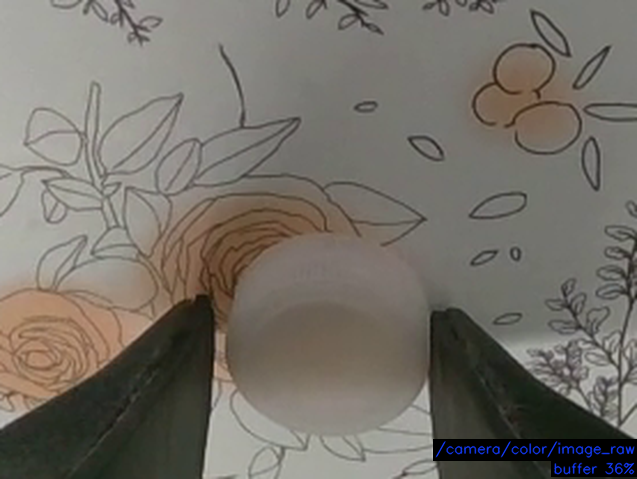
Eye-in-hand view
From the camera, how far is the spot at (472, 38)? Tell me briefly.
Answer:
Close to 124 mm.
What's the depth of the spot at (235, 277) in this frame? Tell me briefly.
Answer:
Somewhere near 148 mm.
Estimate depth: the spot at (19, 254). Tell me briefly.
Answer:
About 150 mm.
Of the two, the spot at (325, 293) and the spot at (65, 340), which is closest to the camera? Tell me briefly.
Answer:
Looks like the spot at (325, 293).
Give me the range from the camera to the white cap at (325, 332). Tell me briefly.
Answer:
Roughly 138 mm.
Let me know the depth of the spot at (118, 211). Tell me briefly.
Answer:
It's roughly 143 mm from the lens.
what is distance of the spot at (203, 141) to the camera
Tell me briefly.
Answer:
Around 136 mm.
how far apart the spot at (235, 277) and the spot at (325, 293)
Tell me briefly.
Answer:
approx 18 mm
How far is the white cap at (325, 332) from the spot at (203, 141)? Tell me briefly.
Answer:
The distance is about 34 mm.
